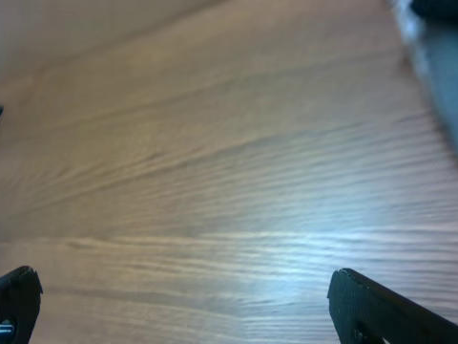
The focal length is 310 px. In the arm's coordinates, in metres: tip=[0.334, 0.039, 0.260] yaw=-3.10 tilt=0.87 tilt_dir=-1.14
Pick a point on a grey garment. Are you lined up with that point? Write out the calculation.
Grey garment: at (455, 46)
Where the gripper would land, going straight down: (291, 287)
Error right in the image ≈ 0.174 m
Error up in the image ≈ 0.207 m
Image right, in the arm's axes = (cos(yaw), sin(yaw)) = (cos(-3.10), sin(-3.10)) = (-0.999, -0.042)
Image up, in the arm's axes = (-sin(yaw), cos(yaw)) = (0.042, -0.999)
Move = error right * image right + error up * image up = 0.174 * (-0.999, -0.042) + 0.207 * (0.042, -0.999) = (-0.165, -0.214) m
Goal = tip + move = (0.334, 0.039) + (-0.165, -0.214) = (0.169, -0.175) m
Length of the move = sqrt((-0.165)^2 + (-0.214)^2) = 0.270 m
Lined up (within 0.02 m)? 0.270 >= 0.02, so no
